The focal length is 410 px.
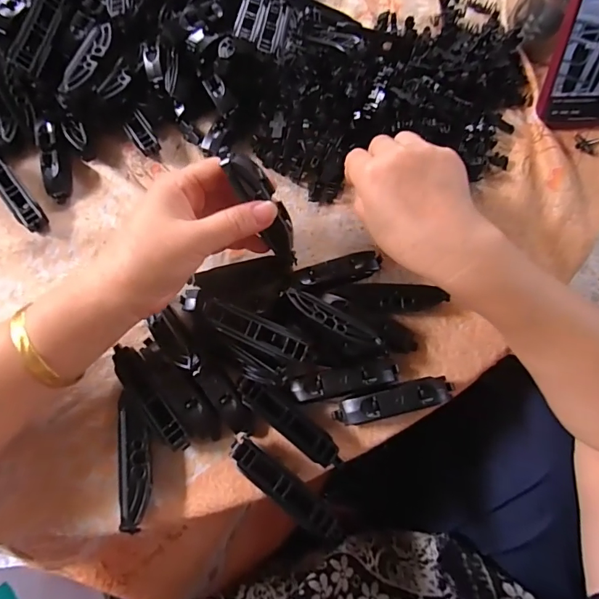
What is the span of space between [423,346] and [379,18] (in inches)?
12.72

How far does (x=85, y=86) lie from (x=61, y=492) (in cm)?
29.5

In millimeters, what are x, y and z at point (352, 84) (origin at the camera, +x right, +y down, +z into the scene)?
(42, -179, 321)

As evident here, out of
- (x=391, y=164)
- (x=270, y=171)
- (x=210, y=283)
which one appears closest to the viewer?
(x=391, y=164)

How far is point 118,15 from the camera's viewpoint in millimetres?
303

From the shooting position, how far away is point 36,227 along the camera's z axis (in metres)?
0.302

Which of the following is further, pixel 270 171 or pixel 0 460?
pixel 270 171

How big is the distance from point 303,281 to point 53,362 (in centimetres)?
16.5

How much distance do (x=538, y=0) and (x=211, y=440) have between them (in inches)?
18.15

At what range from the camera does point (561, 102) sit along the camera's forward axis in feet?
1.123

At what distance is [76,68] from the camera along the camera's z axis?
29.8cm

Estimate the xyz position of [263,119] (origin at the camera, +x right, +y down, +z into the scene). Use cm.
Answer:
(-3.2, -15.5, 33.2)

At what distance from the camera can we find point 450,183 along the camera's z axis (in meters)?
0.257

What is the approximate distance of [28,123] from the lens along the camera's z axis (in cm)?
32.2

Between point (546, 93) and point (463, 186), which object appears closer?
point (463, 186)

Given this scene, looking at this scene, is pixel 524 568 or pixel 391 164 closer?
pixel 391 164

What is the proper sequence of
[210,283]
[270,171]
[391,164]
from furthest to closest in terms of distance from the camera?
[270,171]
[210,283]
[391,164]

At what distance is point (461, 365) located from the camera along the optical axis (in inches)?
12.01

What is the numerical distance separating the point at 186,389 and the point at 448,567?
0.840ft

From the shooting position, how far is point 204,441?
28.0 cm

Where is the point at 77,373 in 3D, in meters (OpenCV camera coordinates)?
(-0.138, 0.044, 0.252)

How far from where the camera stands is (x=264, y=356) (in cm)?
27.0

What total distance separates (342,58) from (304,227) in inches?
5.60
